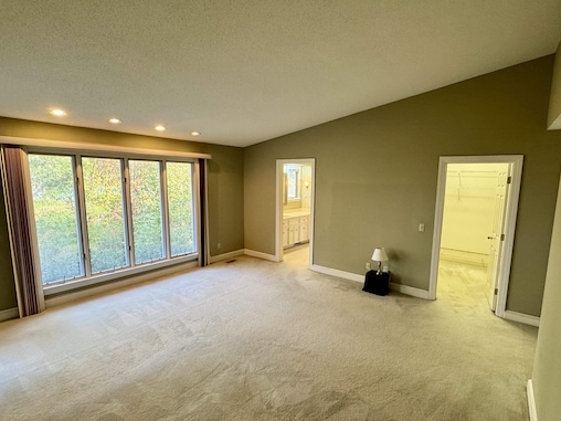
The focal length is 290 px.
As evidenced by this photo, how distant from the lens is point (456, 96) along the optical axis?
3.64 metres

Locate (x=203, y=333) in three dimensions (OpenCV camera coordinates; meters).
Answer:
(-0.84, 1.38, 3.31)

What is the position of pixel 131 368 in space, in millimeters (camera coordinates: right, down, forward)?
(-1332, 1437, 2728)

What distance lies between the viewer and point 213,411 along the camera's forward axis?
2.19m

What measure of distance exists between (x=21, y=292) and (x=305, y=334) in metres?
3.48

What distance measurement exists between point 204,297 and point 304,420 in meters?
2.56

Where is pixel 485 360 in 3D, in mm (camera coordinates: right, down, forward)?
(2012, 1471, 2675)

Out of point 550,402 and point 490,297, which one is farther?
point 490,297

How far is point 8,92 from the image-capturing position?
2.91 meters

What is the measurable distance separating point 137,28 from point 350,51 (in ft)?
5.53

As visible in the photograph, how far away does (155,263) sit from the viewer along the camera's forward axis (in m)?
5.19

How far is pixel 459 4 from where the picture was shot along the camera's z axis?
2.02 metres

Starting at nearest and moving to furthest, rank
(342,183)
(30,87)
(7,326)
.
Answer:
1. (30,87)
2. (7,326)
3. (342,183)

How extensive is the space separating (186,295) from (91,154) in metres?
2.40

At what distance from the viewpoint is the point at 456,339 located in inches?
119

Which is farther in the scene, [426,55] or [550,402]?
[426,55]

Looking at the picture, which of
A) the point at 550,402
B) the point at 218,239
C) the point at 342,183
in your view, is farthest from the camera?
the point at 218,239

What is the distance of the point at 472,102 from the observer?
354cm

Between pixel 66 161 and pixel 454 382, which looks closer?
pixel 454 382

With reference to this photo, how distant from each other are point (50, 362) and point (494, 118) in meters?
5.42

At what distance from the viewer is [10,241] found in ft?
12.0

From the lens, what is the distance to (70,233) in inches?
168

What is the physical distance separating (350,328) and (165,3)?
3386 millimetres
